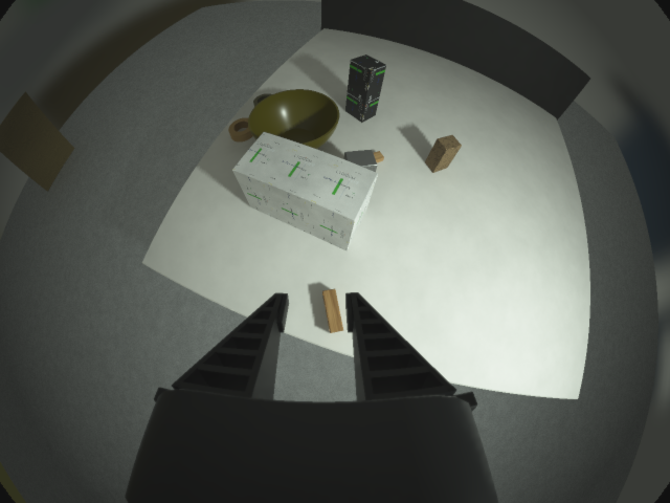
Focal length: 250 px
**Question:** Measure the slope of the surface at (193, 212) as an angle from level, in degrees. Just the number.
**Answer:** 0

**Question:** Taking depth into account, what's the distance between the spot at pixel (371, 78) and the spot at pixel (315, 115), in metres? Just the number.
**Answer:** 0.132

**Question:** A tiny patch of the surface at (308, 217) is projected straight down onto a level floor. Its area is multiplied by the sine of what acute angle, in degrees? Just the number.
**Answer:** 0

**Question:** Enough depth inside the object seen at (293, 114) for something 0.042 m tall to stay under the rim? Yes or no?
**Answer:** yes

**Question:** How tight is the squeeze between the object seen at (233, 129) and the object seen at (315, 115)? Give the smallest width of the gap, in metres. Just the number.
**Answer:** 0.030

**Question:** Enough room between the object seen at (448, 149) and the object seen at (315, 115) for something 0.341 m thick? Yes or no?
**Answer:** no

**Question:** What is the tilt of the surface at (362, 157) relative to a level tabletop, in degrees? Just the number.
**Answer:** 0

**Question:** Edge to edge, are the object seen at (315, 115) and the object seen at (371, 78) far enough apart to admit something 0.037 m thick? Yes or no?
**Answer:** yes

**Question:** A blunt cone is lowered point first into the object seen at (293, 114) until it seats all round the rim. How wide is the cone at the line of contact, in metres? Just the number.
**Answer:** 0.152

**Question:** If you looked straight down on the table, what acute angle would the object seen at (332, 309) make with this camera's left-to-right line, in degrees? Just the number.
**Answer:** 79

